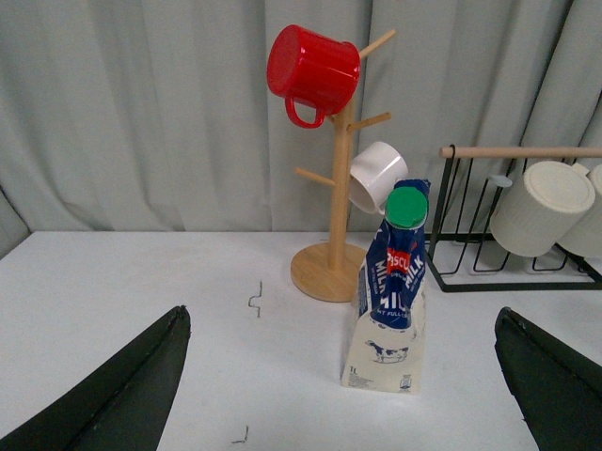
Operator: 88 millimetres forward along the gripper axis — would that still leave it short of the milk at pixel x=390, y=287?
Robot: Yes
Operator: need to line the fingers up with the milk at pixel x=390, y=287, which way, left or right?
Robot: Right
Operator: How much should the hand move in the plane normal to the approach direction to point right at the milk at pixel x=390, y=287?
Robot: Right: 62 millimetres / down: 116 millimetres
